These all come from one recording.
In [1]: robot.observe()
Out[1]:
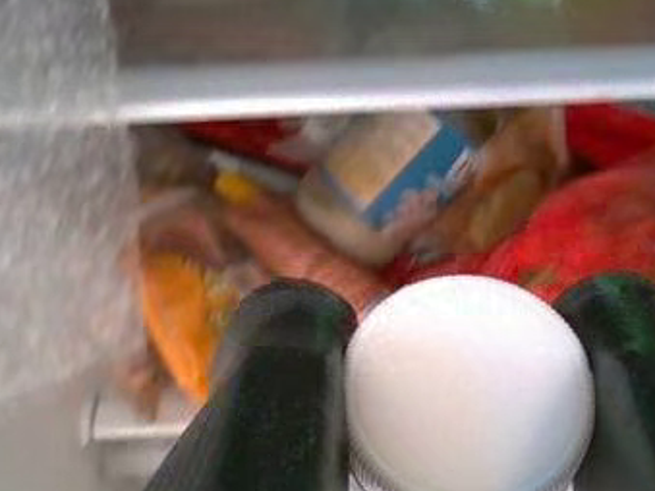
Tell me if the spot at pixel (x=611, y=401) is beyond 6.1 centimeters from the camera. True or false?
true
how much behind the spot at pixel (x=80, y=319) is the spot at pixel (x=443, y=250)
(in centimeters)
approximately 17.6 centimeters
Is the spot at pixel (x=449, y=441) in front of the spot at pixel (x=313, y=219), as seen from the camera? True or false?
true
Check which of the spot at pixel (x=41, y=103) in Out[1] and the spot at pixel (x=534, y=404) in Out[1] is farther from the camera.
the spot at pixel (x=41, y=103) in Out[1]
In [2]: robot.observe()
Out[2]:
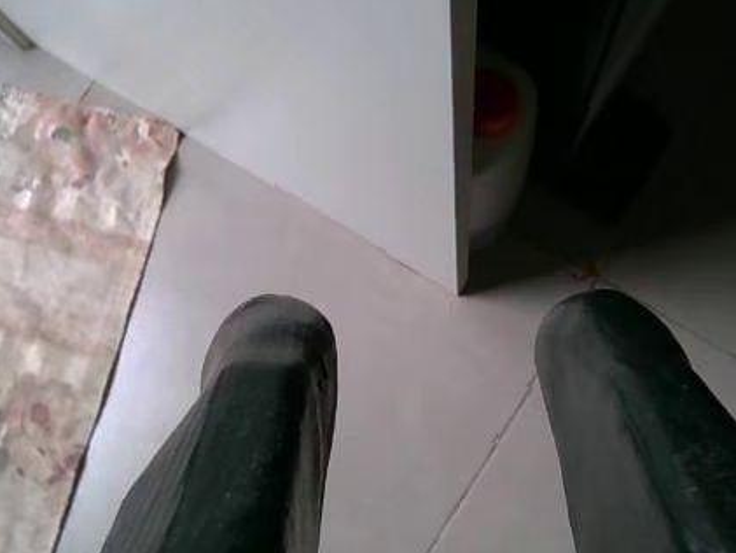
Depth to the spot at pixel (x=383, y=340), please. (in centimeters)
approximately 68.7 centimeters
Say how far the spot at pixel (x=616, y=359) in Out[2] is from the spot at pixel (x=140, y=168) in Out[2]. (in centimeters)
approximately 75.3 centimeters
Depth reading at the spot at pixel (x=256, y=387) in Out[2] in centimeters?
approximately 7.1 centimeters
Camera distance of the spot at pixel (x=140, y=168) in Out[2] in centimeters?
approximately 76.9 centimeters
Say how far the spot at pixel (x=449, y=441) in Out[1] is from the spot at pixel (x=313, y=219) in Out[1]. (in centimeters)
approximately 42.2 centimeters
